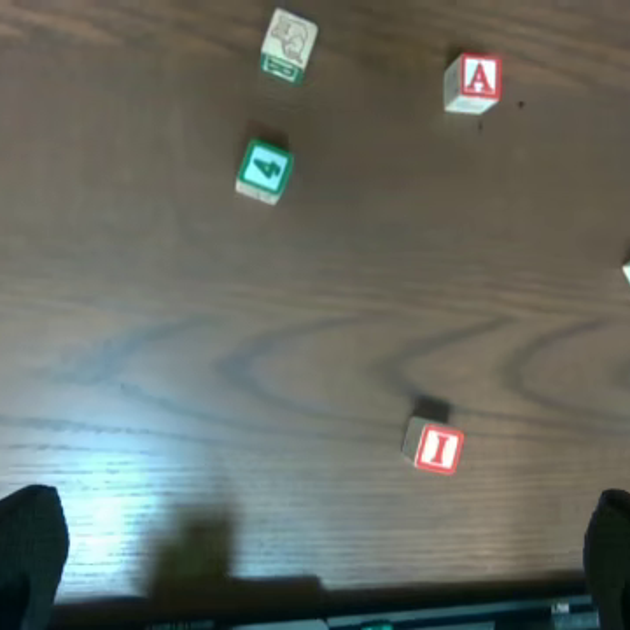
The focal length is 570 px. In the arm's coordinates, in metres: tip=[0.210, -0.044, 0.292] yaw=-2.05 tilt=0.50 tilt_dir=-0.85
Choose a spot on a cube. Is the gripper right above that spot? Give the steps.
Cube: at (291, 34)
Going straight down, the gripper lands at: (233, 365)
Gap right in the image: about 0.032 m
Gap up in the image: about 0.217 m
Image right, in the arm's axes = (cos(yaw), sin(yaw)) = (cos(-2.05), sin(-2.05)) = (-0.461, -0.887)
Image up, in the arm's axes = (-sin(yaw), cos(yaw)) = (0.887, -0.461)
Move = gap right * image right + gap up * image up = 0.032 * (-0.461, -0.887) + 0.217 * (0.887, -0.461) = (0.178, -0.128) m
New position = tip + move = (0.210, -0.044) + (0.178, -0.128) = (0.388, -0.172) m
Distance to move = sqrt(0.178^2 + (-0.128)^2) = 0.219 m
Lined up (within 0.02 m)? 0.219 >= 0.02, so no
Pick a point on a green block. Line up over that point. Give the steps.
Green block: at (275, 67)
Going straight down, the gripper lands at: (233, 365)
Gap right in the image: about 0.025 m
Gap up in the image: about 0.202 m
Image right, in the arm's axes = (cos(yaw), sin(yaw)) = (cos(-2.05), sin(-2.05)) = (-0.461, -0.887)
Image up, in the arm's axes = (-sin(yaw), cos(yaw)) = (0.887, -0.461)
Move = gap right * image right + gap up * image up = 0.025 * (-0.461, -0.887) + 0.202 * (0.887, -0.461) = (0.168, -0.115) m
New position = tip + move = (0.210, -0.044) + (0.168, -0.115) = (0.378, -0.159) m
Distance to move = sqrt(0.168^2 + (-0.115)^2) = 0.204 m
Lined up to begin with (within 0.02 m)? 0.204 >= 0.02, so no
